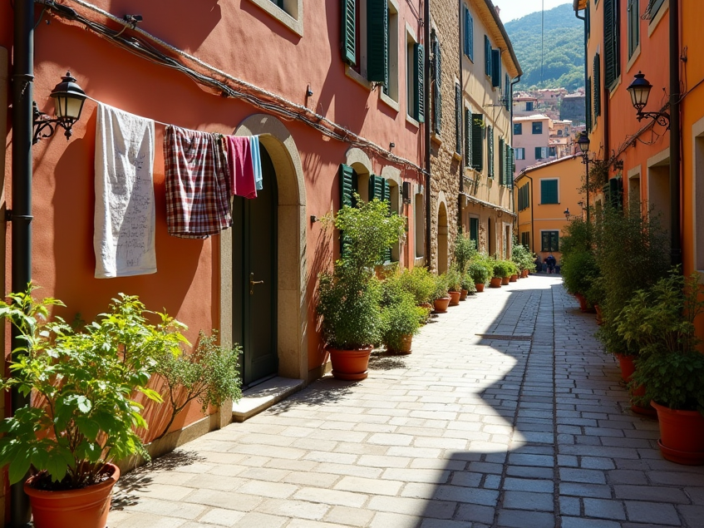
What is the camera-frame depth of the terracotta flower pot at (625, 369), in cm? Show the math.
Opposite edges: (618, 352), (627, 382)
Real size across the line of sight ≈ 33.4 cm
Apparent size = √((627 − 618)² + (382 − 352)²) = 31 px
Focal length ≈ 660 px
Distance = focal length × real size ÷ apparent size = 660 × 33.4 ÷ 31 = 711.1 cm
